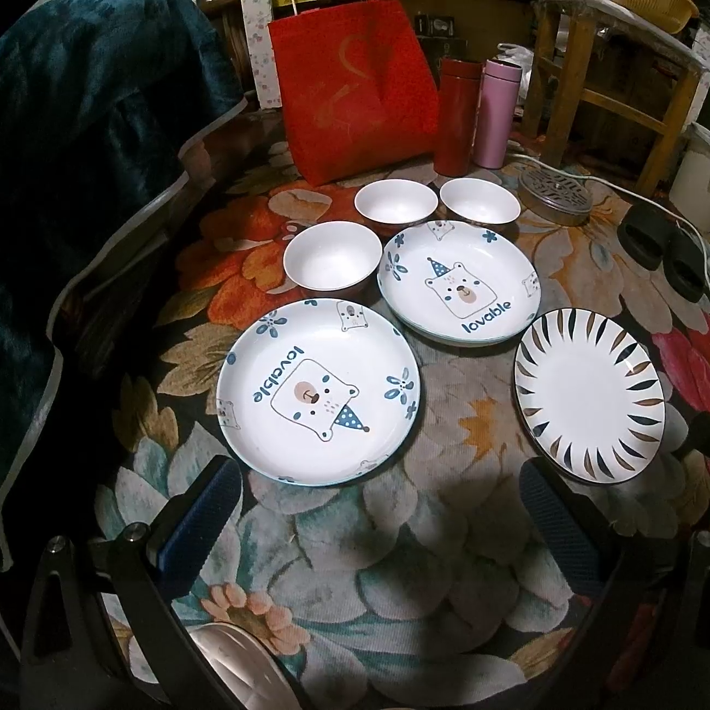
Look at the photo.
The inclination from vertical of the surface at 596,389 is 89 deg.
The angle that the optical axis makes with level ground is 59 deg.
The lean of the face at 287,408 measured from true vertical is 90 deg.
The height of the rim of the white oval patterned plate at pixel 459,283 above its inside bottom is 0.029 m.
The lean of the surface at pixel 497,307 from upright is 89 deg.
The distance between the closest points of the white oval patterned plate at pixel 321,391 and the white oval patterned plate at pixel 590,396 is 0.099 m.
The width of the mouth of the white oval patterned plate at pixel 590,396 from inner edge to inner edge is 0.183 m.
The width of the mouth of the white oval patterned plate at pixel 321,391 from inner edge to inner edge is 0.176 m.
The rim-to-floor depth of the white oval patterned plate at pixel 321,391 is 0.028 m.
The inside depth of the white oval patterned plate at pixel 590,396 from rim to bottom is 0.025 m.
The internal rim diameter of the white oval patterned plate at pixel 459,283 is 0.177 m.
